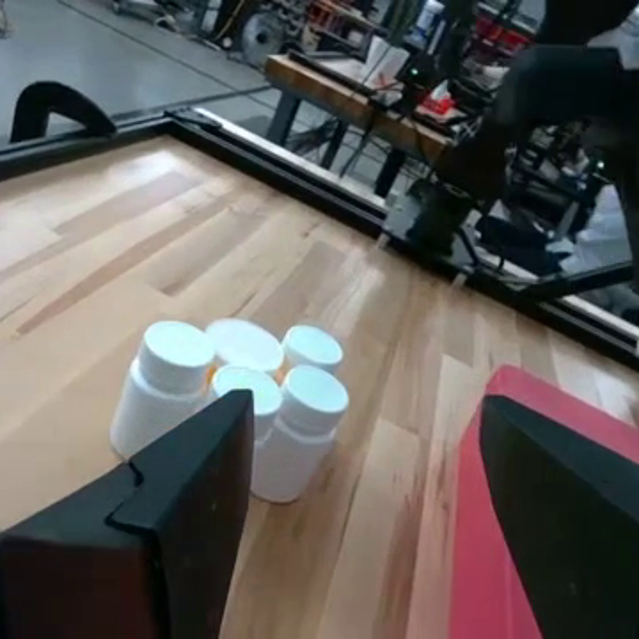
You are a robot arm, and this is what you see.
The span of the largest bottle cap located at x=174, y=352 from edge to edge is 3 cm.
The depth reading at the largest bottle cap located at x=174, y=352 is 28 cm.
